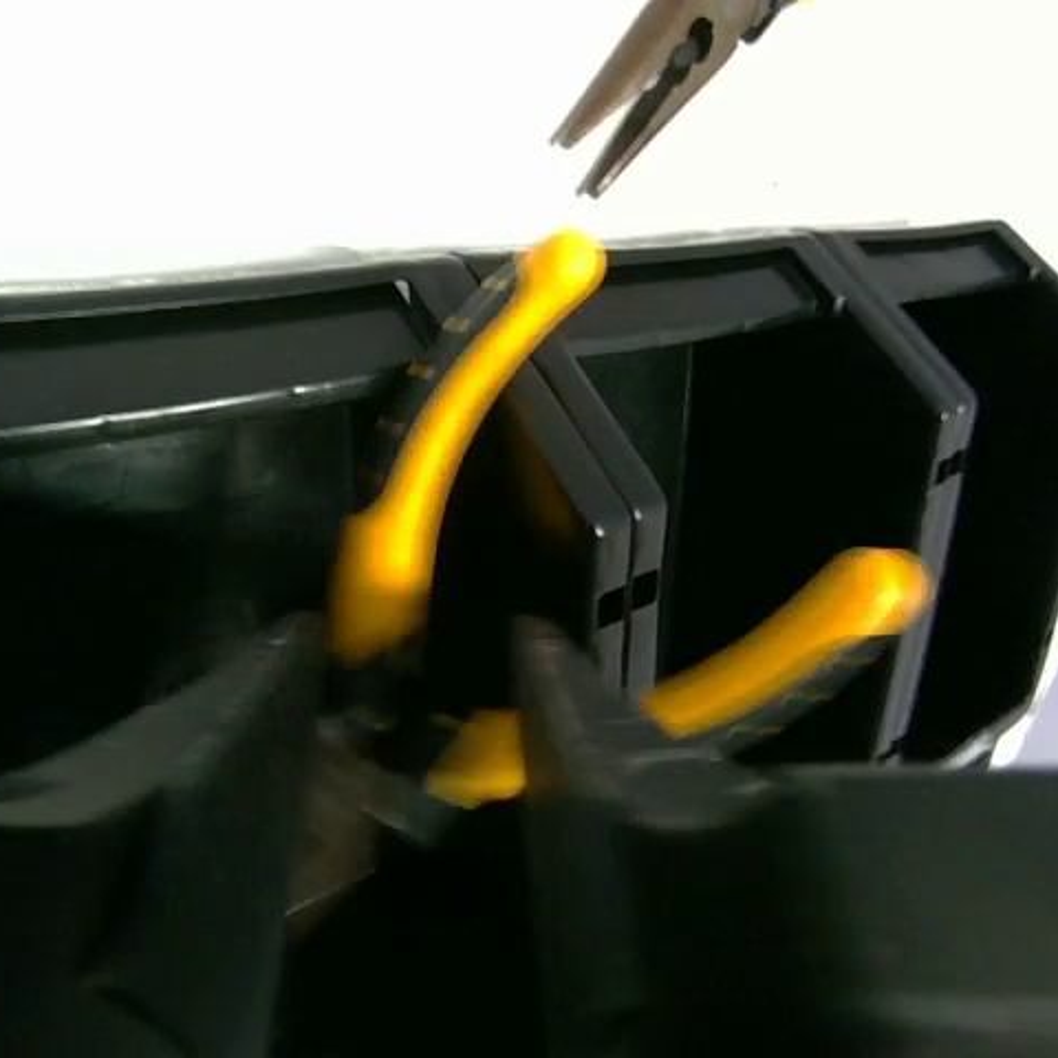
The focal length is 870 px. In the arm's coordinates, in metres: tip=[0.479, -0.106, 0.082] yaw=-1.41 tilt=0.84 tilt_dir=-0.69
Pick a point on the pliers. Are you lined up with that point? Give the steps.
Pliers: at (679, 42)
Going straight down, the gripper lands at: (253, 538)
Gap right in the image ≈ 0.125 m
Gap up in the image ≈ 0.107 m
Image right, in the arm's axes = (cos(yaw), sin(yaw)) = (cos(-1.41), sin(-1.41)) = (0.160, -0.987)
Image up, in the arm's axes = (-sin(yaw), cos(yaw)) = (0.987, 0.160)
Move = gap right × image right + gap up × image up = 0.125 × (0.160, -0.987) + 0.107 × (0.987, 0.160) = (0.126, -0.106) m
Target = tip + move = (0.479, -0.106) + (0.126, -0.106) = (0.605, -0.212) m
Length of the move = √(0.126² + (-0.106)²) = 0.165 m
Lined up (within 0.02 m)? 0.165 ≥ 0.02, so no
